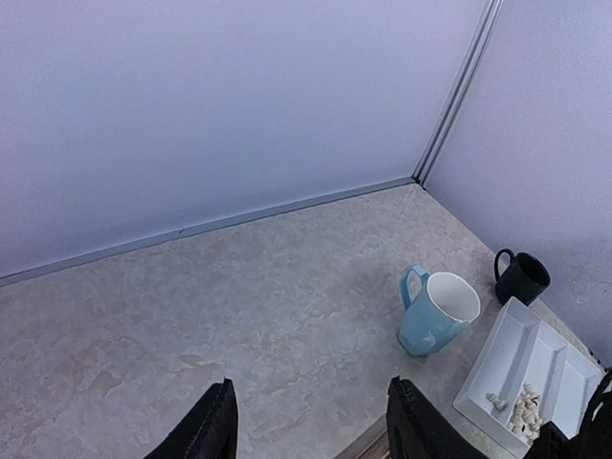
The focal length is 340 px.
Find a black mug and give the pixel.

<521, 277>

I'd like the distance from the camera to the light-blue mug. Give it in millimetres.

381mm

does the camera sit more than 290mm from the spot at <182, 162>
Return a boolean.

true

